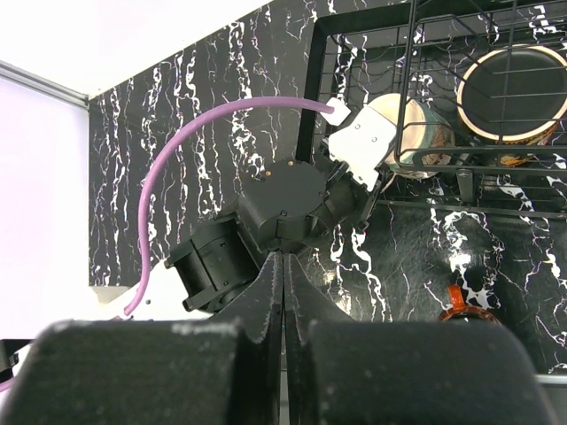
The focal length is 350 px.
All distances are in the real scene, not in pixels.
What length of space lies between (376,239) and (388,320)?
0.401 feet

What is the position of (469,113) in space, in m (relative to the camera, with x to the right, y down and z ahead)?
(0.195, -0.110, 0.369)

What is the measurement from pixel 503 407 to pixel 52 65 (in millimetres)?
1108

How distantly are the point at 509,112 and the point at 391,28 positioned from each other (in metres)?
0.29

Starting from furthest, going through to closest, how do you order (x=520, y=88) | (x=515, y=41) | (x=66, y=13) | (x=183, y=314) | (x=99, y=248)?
(x=99, y=248) > (x=66, y=13) > (x=515, y=41) > (x=520, y=88) > (x=183, y=314)

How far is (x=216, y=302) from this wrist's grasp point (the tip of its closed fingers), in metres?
0.18

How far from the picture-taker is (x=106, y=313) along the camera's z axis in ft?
1.09

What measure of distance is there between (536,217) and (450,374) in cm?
51.4

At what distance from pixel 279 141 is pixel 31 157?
0.67 metres

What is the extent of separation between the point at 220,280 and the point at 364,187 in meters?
0.17

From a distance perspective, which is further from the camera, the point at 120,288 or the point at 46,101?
the point at 46,101

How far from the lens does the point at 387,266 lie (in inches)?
20.77

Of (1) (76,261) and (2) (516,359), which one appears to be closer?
(2) (516,359)

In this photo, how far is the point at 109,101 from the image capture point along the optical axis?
92.0 centimetres

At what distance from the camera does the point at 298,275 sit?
11.3 centimetres

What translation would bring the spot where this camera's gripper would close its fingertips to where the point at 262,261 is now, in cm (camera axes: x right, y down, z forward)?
(-2.1, 2.3, 17.8)

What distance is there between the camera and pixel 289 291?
0.10m

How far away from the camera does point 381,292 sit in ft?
1.73

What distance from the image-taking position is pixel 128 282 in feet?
2.63

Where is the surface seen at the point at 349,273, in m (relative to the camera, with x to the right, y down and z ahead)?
(0.100, 0.091, 0.555)

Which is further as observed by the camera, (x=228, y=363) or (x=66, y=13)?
(x=66, y=13)

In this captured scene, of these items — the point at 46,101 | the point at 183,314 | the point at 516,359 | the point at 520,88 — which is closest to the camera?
the point at 516,359

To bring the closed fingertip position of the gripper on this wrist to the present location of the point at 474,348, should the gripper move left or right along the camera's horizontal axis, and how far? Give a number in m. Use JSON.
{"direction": "right", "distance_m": 0.019}

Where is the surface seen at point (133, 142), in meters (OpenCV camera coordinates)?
(-0.380, -0.183, 0.853)

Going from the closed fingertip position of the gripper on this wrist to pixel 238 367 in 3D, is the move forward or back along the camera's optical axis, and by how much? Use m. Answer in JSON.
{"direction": "back", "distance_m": 0.106}

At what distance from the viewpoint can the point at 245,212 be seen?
0.966 feet

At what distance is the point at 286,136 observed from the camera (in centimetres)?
64.1
